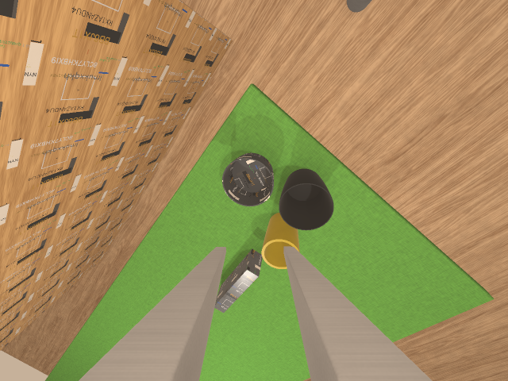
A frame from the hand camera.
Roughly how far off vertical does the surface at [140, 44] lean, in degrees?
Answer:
0
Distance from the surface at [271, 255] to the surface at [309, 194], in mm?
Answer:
136
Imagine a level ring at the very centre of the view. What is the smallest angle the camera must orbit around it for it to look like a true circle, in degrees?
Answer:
27
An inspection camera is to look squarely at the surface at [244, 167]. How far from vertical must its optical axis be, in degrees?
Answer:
0
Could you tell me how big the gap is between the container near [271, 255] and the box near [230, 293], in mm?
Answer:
65
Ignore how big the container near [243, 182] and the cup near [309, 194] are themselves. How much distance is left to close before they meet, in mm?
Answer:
15
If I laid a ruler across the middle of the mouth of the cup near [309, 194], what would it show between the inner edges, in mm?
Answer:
81
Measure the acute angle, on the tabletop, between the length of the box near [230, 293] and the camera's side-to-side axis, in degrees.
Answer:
58
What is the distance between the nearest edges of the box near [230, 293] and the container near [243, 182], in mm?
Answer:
138
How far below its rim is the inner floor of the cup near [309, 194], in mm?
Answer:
87
